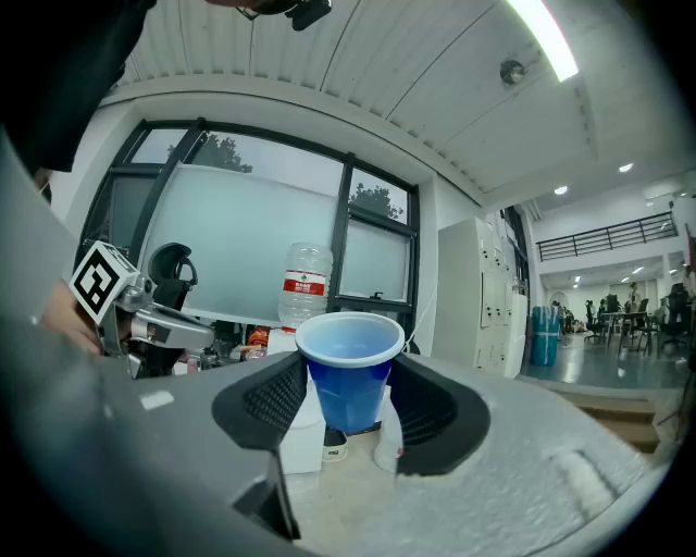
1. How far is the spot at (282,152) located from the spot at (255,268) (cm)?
~112.7 centimeters
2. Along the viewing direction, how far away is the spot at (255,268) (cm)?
~114.1 centimeters
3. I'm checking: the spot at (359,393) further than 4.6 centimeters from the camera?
Yes
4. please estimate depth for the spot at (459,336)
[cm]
~108.5 centimeters
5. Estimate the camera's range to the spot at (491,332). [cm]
~102.7 centimeters
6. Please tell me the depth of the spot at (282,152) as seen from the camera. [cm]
~128.8 centimeters
